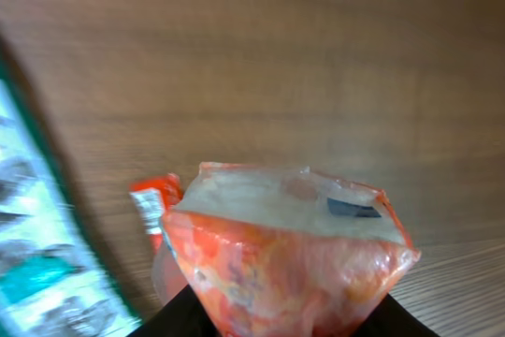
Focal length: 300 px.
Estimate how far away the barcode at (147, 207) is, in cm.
22.8
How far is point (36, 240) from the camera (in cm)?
19.3
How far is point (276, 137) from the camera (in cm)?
26.8
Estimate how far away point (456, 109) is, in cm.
35.4
